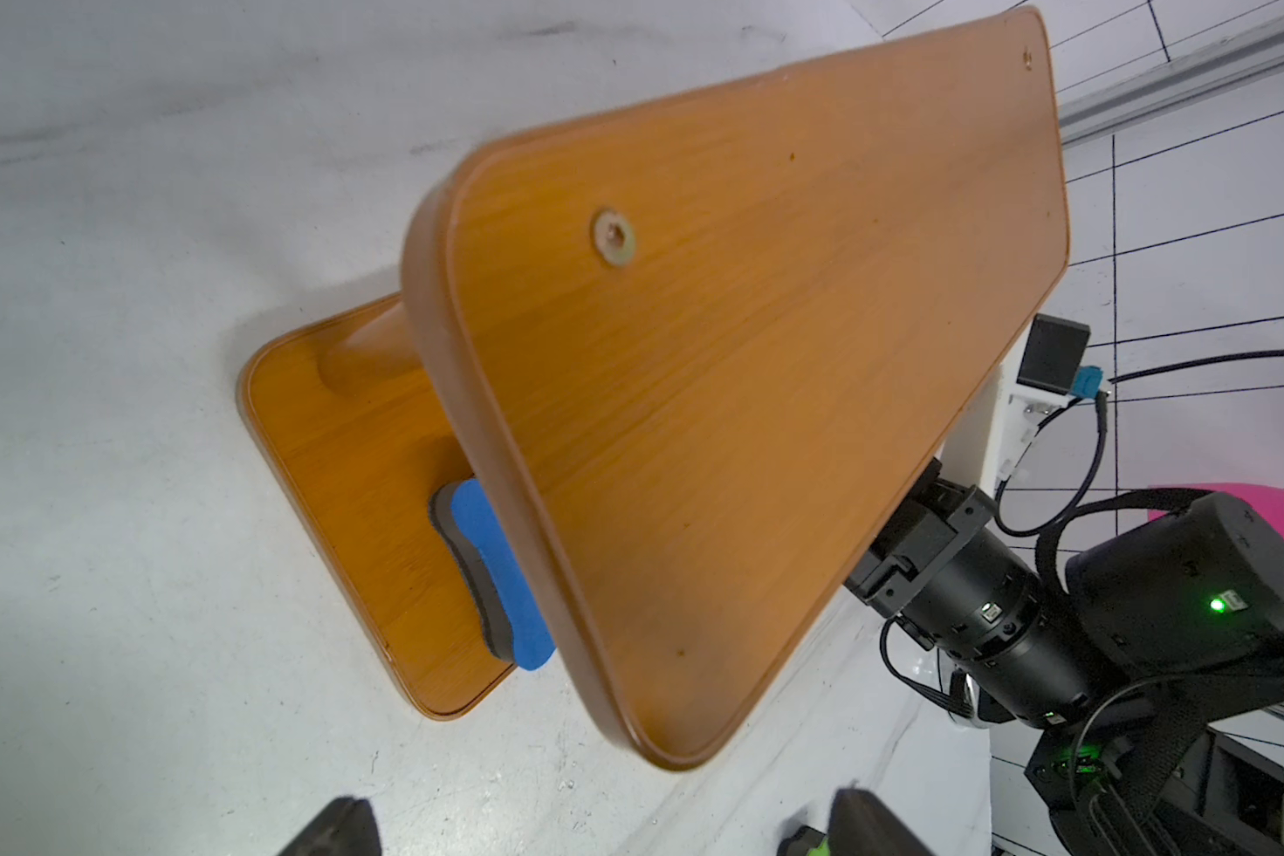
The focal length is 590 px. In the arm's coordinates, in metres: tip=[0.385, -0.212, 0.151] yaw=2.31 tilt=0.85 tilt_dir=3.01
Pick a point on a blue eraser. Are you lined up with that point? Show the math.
Blue eraser: pixel (466, 522)
Where the gripper would land if lowered vertically: (322, 657)
Error right in the picture: about 0.036 m
Error up in the picture: about 0.043 m
Picture right, in the arm's axes = (cos(yaw), sin(yaw)) = (cos(2.31), sin(2.31)) = (-0.674, 0.739)
Picture up, in the arm's axes = (-sin(yaw), cos(yaw)) = (-0.739, -0.674)
Move = error right * picture right + error up * picture up = 0.036 * (-0.674, 0.739) + 0.043 * (-0.739, -0.674) = (-0.056, -0.002) m
Goal = tip + move = (0.385, -0.212) + (-0.056, -0.002) = (0.329, -0.214) m
Distance to move = sqrt((-0.056)^2 + (-0.002)^2) = 0.056 m
Lined up (within 0.02 m)? 0.056 >= 0.02, so no
